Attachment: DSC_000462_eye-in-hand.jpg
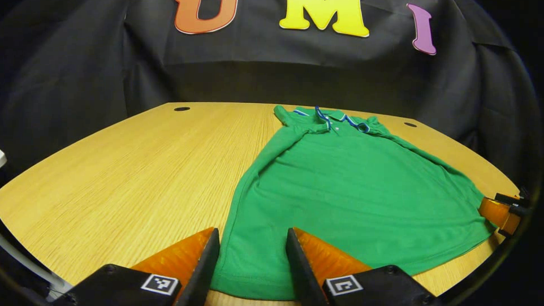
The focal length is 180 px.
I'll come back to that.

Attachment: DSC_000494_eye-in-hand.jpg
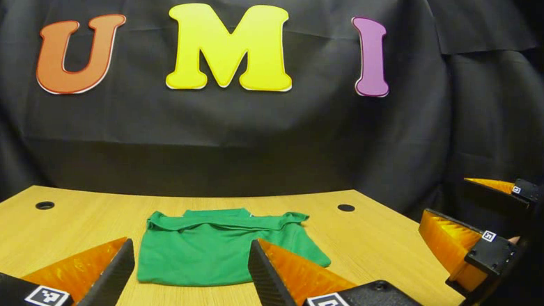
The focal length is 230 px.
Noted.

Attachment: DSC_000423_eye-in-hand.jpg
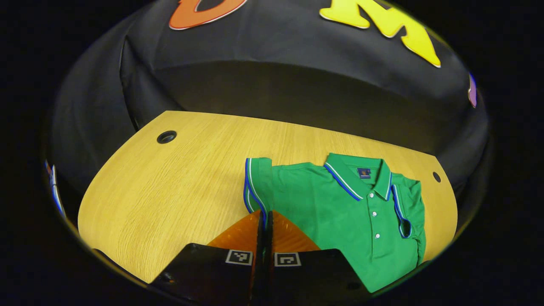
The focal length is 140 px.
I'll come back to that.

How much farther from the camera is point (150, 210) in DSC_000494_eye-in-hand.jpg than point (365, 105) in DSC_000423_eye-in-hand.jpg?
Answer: 7.8 inches
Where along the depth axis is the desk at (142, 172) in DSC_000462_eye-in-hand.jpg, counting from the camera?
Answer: approximately 7.8 inches
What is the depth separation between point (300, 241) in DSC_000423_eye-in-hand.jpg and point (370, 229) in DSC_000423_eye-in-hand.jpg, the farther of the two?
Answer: approximately 2.4 inches
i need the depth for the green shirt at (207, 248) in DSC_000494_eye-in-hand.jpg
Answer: approximately 13.9 inches
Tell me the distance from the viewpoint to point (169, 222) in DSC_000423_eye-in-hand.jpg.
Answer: approximately 5.8 inches
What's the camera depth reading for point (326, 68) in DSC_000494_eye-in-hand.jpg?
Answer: approximately 22.8 inches
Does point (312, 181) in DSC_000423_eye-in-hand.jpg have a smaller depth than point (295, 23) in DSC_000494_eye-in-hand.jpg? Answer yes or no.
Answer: yes
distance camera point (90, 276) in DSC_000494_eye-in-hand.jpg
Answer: approximately 2.4 inches
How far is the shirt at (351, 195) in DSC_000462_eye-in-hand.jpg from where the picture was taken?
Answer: approximately 7.6 inches
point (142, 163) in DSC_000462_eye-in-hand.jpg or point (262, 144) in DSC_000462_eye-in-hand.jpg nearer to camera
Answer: point (142, 163) in DSC_000462_eye-in-hand.jpg
